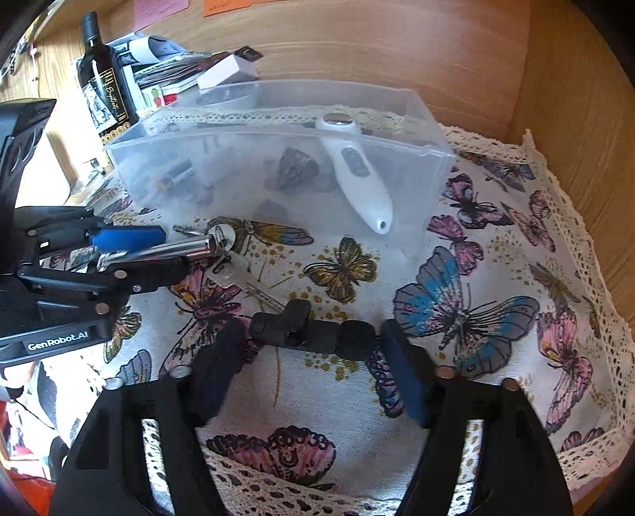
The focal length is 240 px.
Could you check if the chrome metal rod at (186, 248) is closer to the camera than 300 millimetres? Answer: Yes.
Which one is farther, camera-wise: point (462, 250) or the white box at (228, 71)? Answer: The white box at (228, 71).
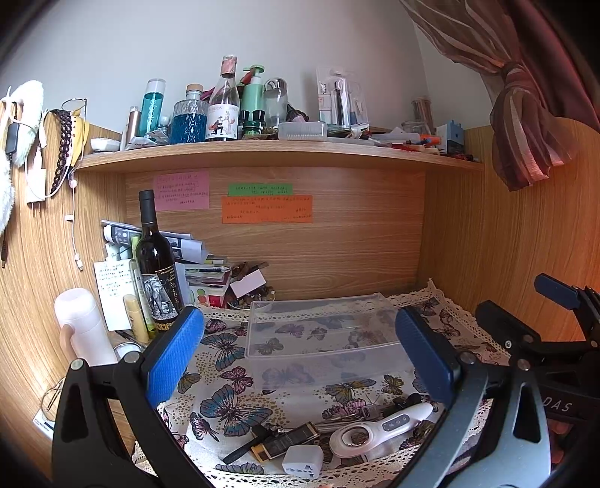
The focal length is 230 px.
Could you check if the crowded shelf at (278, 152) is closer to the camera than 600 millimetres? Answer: Yes.
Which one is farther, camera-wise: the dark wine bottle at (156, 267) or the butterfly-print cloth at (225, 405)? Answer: The dark wine bottle.
